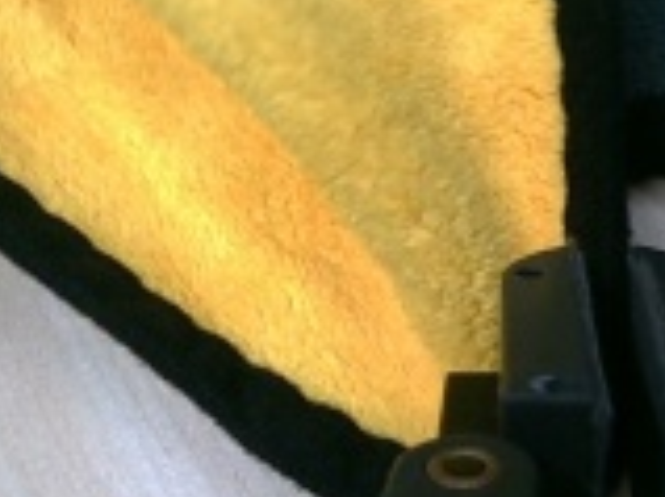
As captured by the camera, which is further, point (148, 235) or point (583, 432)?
point (148, 235)

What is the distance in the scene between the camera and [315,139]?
11.4 cm

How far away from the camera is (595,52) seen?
0.10 m

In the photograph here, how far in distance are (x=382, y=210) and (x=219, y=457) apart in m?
0.04

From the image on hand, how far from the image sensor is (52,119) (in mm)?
132

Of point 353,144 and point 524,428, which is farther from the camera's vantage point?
point 353,144

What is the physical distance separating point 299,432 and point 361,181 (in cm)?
3.0

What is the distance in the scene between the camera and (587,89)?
103 mm

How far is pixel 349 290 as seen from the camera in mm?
105

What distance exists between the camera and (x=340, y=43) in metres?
0.12

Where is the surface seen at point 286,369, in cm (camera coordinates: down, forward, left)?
(1.3, 10.2, 0.4)

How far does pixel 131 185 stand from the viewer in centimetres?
12.3

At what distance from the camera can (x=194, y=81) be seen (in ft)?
0.43

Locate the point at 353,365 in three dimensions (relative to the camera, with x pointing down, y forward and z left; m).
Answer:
(0.013, 0.100, -0.003)

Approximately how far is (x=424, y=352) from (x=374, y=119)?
0.03m

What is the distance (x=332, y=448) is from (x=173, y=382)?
0.088 feet

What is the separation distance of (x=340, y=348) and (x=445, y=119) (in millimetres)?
30

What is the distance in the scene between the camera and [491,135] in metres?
0.10

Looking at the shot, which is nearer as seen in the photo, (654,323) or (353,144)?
(654,323)

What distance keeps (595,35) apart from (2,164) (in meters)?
0.08

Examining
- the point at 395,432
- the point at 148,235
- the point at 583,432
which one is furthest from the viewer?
the point at 148,235

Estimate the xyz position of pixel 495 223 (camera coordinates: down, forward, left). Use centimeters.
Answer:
(-0.3, 9.9, -1.8)

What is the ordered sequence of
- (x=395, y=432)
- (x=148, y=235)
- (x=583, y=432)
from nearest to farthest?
(x=583, y=432) < (x=395, y=432) < (x=148, y=235)
